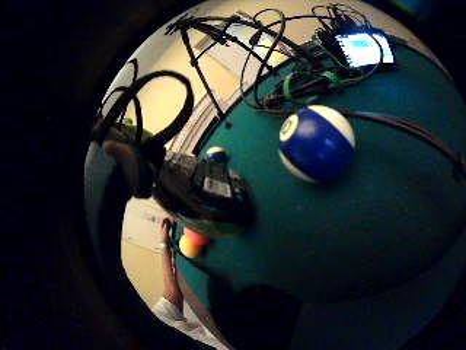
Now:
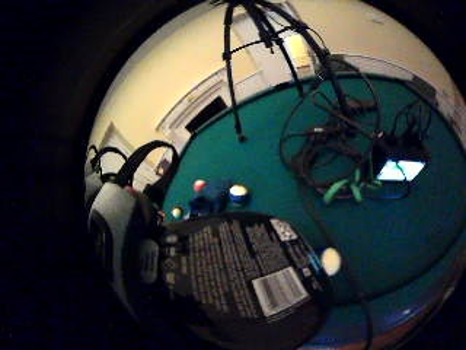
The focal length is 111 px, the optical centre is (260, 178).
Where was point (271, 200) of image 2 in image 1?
[247, 144]
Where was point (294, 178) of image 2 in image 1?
[266, 116]
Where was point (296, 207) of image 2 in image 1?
[269, 133]
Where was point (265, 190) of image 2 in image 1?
[243, 141]
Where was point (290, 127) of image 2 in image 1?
[264, 96]
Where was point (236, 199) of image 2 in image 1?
[215, 157]
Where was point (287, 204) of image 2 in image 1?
[261, 136]
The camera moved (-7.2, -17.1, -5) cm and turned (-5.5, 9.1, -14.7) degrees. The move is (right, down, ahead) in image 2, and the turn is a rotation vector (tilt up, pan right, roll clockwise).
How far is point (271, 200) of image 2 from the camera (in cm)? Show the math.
In image 1: (247, 144)
Lens distortion: small
Without the rotation = (247, 144) rotated by (5.5, -9.1, 14.7) degrees = (239, 126)
Parallax in y = 126 - 200 = -74 px
Pixels from centre = 126 - 178 = -52 px
Depth = (focal length * move down - pixels from centre * move ahead) / parallax = (111 * (-17.1) - (-52) * (-5)) / (-74) = (-1898.1 - 260) / (-74) = -2158.1 / (-74) = 29.2 cm
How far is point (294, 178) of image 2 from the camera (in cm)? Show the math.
In image 1: (266, 116)
Lens distortion: too large to triangulate
Estimated depth ≈ 28.7 cm
